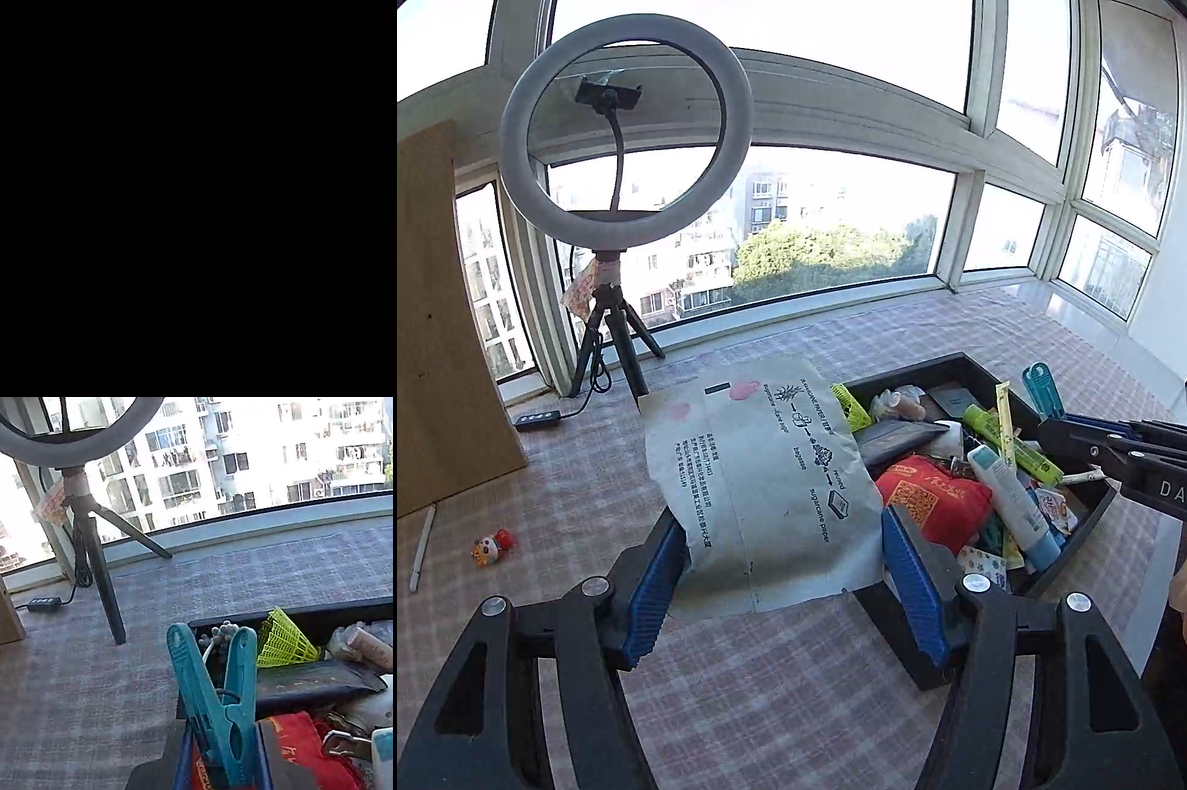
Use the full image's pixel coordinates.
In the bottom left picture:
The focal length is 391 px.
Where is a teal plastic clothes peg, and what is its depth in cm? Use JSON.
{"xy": [219, 709], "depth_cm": 11.8}
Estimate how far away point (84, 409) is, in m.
0.47
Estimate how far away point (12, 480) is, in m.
0.52
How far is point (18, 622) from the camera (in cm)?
49.9
